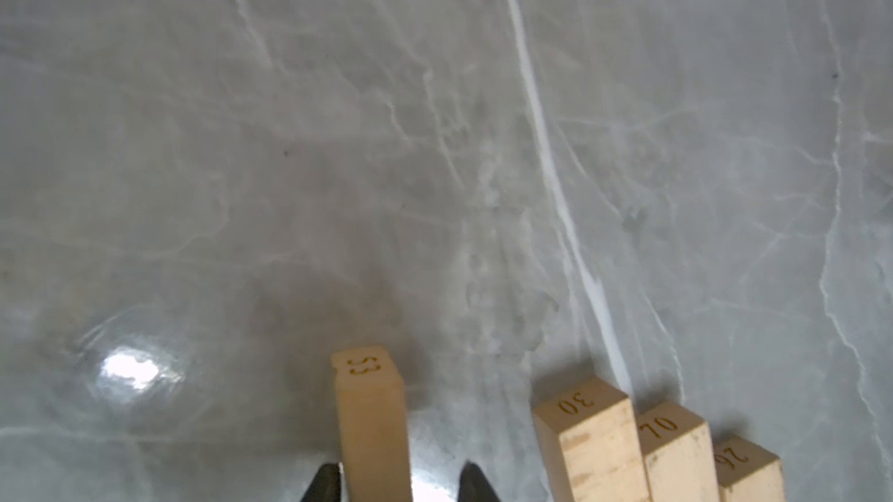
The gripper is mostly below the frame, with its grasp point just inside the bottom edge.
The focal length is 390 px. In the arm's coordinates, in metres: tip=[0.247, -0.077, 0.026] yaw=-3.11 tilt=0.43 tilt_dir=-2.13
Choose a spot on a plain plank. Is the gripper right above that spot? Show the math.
Plain plank: at (369, 420)
Going straight down, the gripper lands at: (397, 488)
Gap right in the picture ~ -0.007 m
Gap up in the picture ~ 0.021 m
Picture right, in the arm's axes = (cos(yaw), sin(yaw)) = (cos(-3.11), sin(-3.11)) = (-1.000, -0.032)
Picture up, in the arm's axes = (-sin(yaw), cos(yaw)) = (0.032, -1.000)
Move = gap right * picture right + gap up * picture up = -0.007 * (-1.000, -0.032) + 0.021 * (0.032, -1.000) = (0.008, -0.021) m
New position = tip + move = (0.247, -0.077) + (0.008, -0.021) = (0.255, -0.098) m
Length of the move = sqrt(0.008**2 + (-0.021)**2) = 0.022 m
Lined up (within 0.02 m)? 0.022 >= 0.02, so no
